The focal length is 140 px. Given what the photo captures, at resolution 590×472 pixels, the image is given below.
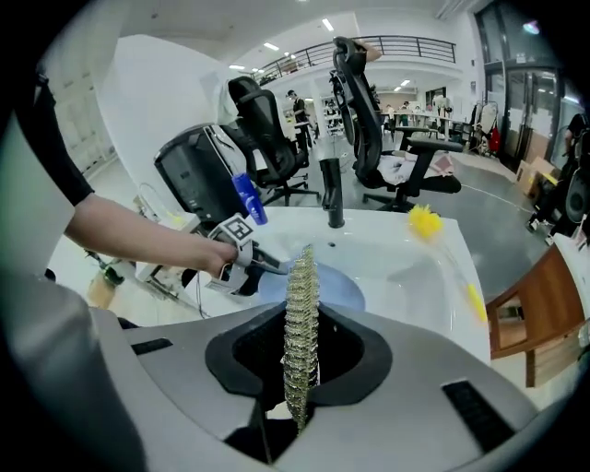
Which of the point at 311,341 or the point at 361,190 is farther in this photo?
the point at 361,190

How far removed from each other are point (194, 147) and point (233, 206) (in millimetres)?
675

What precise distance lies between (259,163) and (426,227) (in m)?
1.106

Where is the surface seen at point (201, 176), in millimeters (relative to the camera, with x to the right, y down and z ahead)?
(-872, -512, 996)

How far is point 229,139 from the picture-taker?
119.1 cm

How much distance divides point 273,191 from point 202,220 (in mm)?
917

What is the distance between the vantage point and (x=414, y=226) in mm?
300

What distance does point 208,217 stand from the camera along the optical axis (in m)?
1.260

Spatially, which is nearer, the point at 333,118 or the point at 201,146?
the point at 201,146

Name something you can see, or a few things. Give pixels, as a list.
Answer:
- scrubber [300, 313]

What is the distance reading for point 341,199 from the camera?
1.080 ft

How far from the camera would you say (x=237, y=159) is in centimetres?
131.1

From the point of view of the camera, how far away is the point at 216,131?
103.3 cm

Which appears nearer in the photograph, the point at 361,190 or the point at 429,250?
the point at 429,250

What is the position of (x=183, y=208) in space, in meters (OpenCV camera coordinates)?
(-1.320, -0.300, 1.263)

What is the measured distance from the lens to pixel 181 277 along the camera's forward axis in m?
1.198

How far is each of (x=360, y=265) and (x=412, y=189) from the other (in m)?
0.559

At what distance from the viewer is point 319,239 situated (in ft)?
1.261
